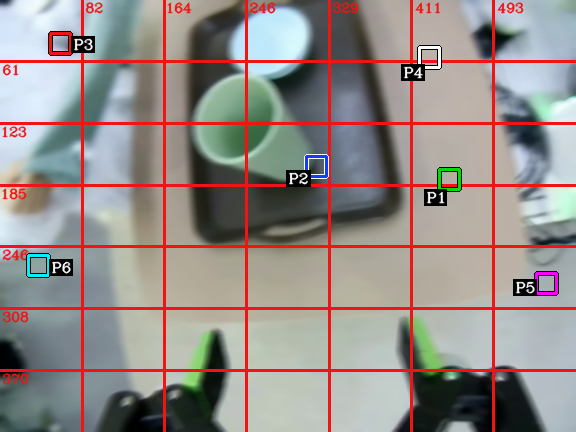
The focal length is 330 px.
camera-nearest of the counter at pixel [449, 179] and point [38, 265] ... the counter at pixel [449, 179]
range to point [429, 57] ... 39.4 centimeters
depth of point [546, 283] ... 103.0 centimeters
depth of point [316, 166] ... 43.0 centimeters
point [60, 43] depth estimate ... 46.8 centimeters
